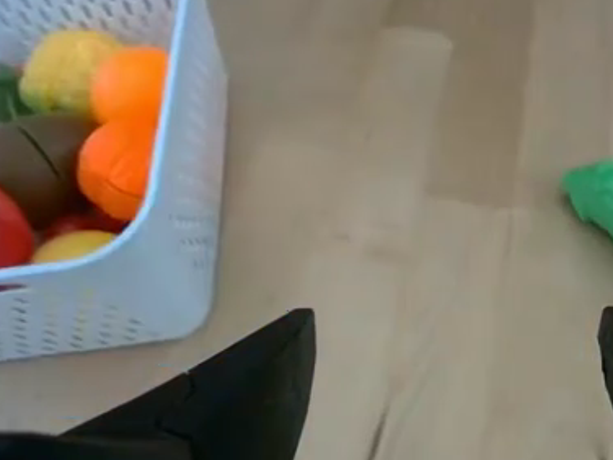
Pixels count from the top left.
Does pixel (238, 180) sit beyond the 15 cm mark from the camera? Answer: yes
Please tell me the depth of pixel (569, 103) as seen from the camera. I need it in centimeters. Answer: approx. 27.9 cm
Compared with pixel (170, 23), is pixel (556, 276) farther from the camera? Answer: no
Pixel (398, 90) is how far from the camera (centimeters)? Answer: approx. 30.3 cm
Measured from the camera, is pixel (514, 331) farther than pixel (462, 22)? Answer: no
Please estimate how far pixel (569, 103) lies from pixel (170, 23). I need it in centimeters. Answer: approx. 22.8 cm
